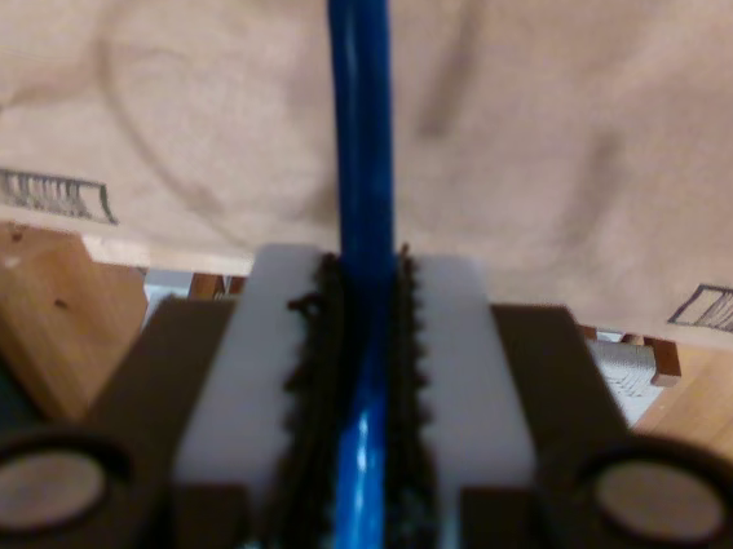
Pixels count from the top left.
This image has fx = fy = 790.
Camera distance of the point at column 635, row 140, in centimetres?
Around 31.9 cm.
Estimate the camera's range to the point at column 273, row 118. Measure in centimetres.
I'd estimate 31.3 cm.
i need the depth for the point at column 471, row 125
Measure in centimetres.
It's roughly 31.9 cm from the lens.
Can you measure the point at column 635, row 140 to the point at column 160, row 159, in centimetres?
About 19.6 cm apart.
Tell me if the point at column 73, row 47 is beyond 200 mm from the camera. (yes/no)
yes
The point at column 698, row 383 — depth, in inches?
Depth: 79.3 in.
